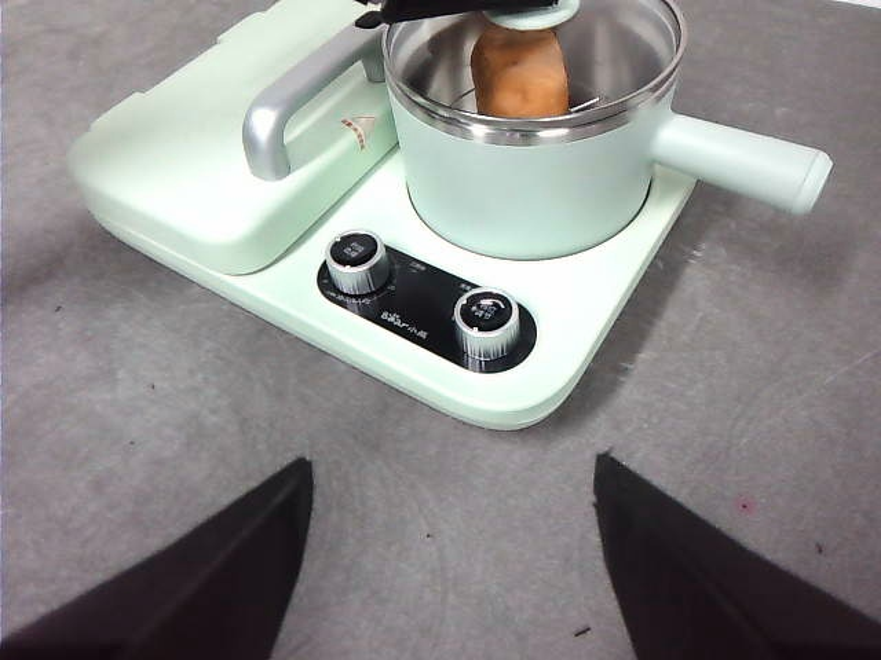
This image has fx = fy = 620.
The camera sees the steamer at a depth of 0.310 metres.
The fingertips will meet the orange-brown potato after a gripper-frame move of 0.036 metres to the right, 0.079 metres up and 0.248 metres forward.
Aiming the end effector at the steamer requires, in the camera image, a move up.
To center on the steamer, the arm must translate right.
